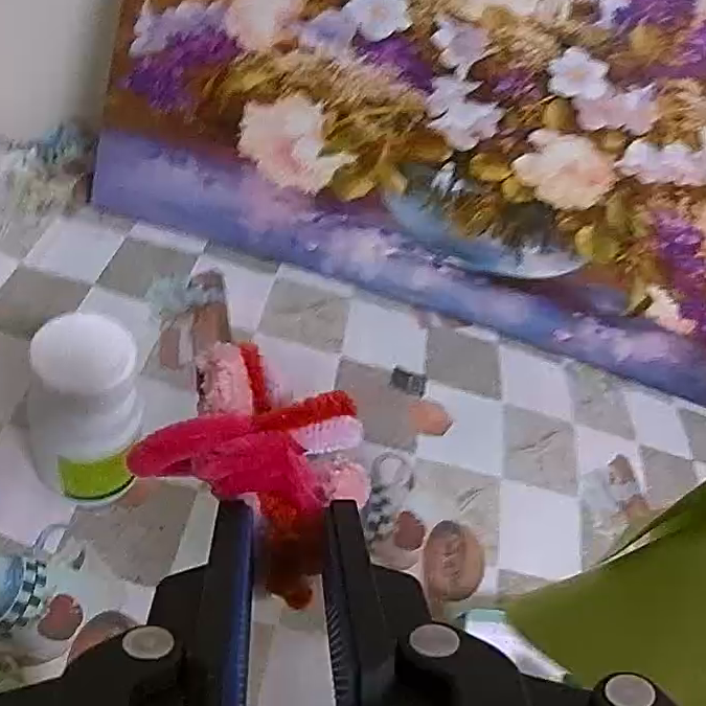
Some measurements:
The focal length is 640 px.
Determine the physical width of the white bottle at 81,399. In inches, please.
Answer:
roughly 2.1in
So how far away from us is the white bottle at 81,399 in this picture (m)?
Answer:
roughly 0.271m
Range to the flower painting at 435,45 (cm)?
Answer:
roughly 40.4cm
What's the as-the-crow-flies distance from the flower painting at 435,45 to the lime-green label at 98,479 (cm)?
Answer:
roughly 35.6cm
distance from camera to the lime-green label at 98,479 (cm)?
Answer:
roughly 31.4cm
